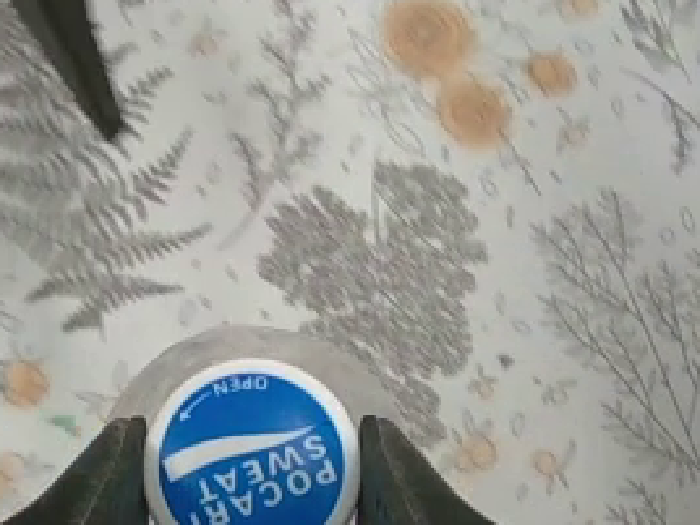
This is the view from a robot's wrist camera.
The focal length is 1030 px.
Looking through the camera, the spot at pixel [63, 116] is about 420 mm away.
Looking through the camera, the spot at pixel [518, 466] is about 389 mm away.
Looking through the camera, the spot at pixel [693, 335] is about 412 mm away.
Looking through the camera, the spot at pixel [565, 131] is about 437 mm away.
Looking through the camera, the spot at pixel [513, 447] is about 391 mm away.
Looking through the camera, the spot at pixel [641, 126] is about 440 mm away.
